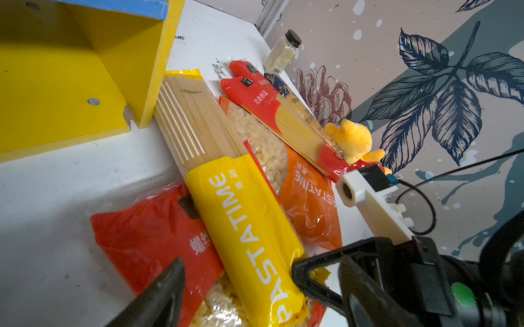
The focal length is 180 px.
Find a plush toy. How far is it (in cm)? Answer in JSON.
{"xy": [352, 135], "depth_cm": 45.4}
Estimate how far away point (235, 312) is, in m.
0.16
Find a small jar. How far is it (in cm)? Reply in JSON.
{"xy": [282, 53], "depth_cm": 46.5}
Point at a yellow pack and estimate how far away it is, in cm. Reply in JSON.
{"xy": [252, 233], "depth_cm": 16.6}
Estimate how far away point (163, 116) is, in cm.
21.0
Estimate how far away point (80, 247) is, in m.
0.15
